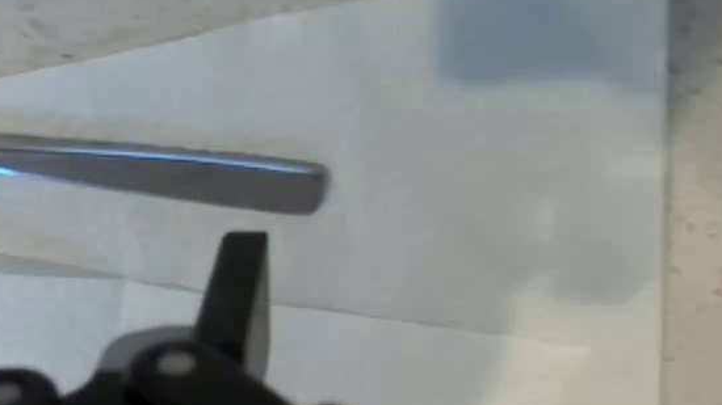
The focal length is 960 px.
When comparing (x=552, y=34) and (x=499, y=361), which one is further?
(x=499, y=361)

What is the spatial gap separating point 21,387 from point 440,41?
0.17 meters

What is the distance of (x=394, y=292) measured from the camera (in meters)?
0.30

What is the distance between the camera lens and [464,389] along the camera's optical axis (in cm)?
31.8

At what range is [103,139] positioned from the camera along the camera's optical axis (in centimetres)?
25.4

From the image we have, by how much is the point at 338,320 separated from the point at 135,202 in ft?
0.24

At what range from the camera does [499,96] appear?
0.27 m

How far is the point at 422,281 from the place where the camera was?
0.969 feet

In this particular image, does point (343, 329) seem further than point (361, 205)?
Yes

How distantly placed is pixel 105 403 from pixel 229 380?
0.051ft

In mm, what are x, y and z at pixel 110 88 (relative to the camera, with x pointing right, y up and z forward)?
(-64, 29, 246)

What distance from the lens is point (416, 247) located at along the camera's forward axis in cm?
28.9

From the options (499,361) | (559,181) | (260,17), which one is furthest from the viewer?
(499,361)

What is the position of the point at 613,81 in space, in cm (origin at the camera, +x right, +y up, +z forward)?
(7.1, 3.4, 27.2)

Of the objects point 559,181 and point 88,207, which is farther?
point 559,181

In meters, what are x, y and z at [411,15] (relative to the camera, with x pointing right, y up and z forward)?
(0.013, 0.049, 0.251)

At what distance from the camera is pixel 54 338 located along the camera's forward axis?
0.27 m

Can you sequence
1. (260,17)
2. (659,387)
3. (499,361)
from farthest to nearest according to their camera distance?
1. (659,387)
2. (499,361)
3. (260,17)

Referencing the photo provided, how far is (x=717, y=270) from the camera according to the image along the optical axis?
0.32 meters

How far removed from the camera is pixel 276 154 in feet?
0.87

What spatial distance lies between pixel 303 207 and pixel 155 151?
45mm

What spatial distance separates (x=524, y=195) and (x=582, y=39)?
0.05 m
